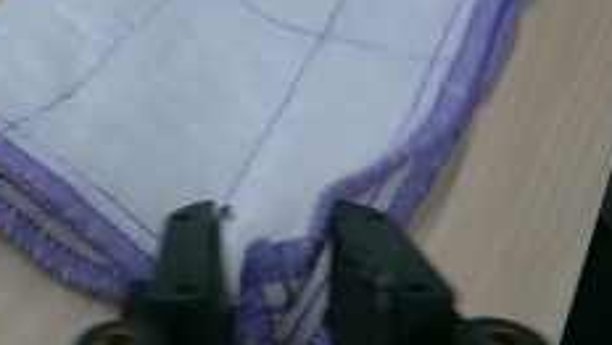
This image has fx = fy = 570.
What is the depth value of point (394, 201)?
Around 128 millimeters
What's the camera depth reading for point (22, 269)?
Around 121 millimeters
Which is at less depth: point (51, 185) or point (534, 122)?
Point (51, 185)
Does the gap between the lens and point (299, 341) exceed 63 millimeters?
Yep
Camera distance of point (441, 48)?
Around 170 millimeters
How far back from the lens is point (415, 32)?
Around 172 millimeters
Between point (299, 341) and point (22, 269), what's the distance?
Around 68 millimeters
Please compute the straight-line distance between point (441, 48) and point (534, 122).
Around 33 millimeters
